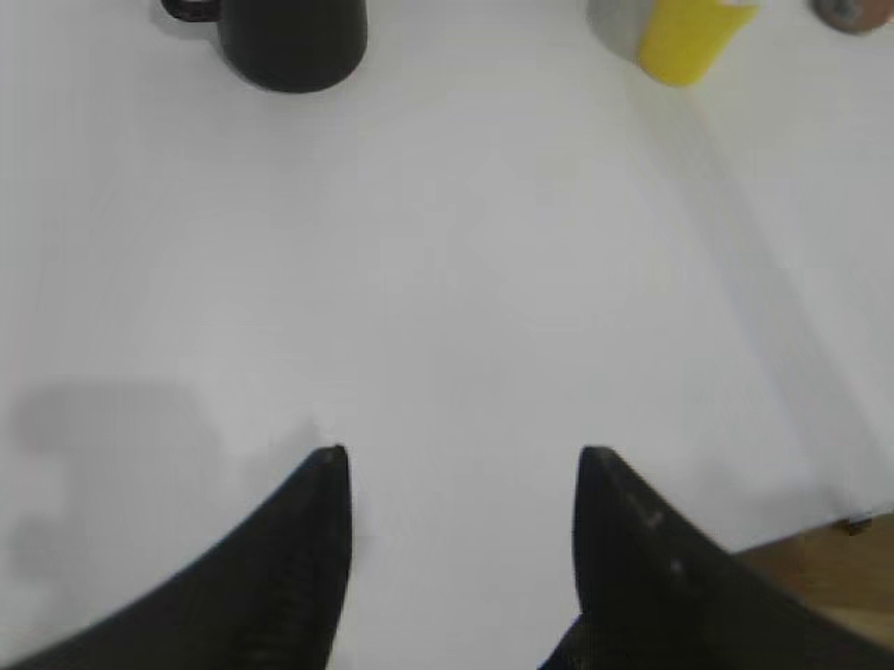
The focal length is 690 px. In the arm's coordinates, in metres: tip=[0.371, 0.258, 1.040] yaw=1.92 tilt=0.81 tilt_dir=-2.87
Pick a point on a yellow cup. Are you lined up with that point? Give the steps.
Yellow cup: pixel (687, 34)
Spot straight below the gripper: (413, 579)
Gap right in the picture ≈ 0.153 m
Gap up in the picture ≈ 0.303 m
Picture right, in the arm's axes = (cos(yaw), sin(yaw)) = (cos(1.92), sin(1.92)) = (-0.342, 0.940)
Picture up, in the arm's axes = (-sin(yaw), cos(yaw)) = (-0.940, -0.342)
Move = gap right · picture right + gap up · picture up = 0.153 · (-0.342, 0.940) + 0.303 · (-0.940, -0.342) = (-0.337, 0.040) m
Goal = tip + move = (0.371, 0.258) + (-0.337, 0.040) = (0.034, 0.298) m
Distance to move = √((-0.337)² + 0.040²) = 0.339 m
Lined up (within 0.02 m)? 0.339 ≥ 0.02, so no
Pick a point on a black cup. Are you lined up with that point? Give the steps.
Black cup: pixel (289, 45)
Spot straight below the gripper: (413, 579)
Gap right in the picture ≈ -0.079 m
Gap up in the picture ≈ 0.279 m
Picture right, in the arm's axes = (cos(yaw), sin(yaw)) = (cos(1.92), sin(1.92)) = (-0.342, 0.940)
Picture up, in the arm's axes = (-sin(yaw), cos(yaw)) = (-0.940, -0.342)
Move = gap right · picture right + gap up · picture up = -0.079 · (-0.342, 0.940) + 0.279 · (-0.940, -0.342) = (-0.235, -0.170) m
Goal = tip + move = (0.371, 0.258) + (-0.235, -0.170) = (0.136, 0.088) m
Distance to move = √((-0.235)² + (-0.170)²) = 0.290 m
Lined up (within 0.02 m)? 0.290 ≥ 0.02, so no
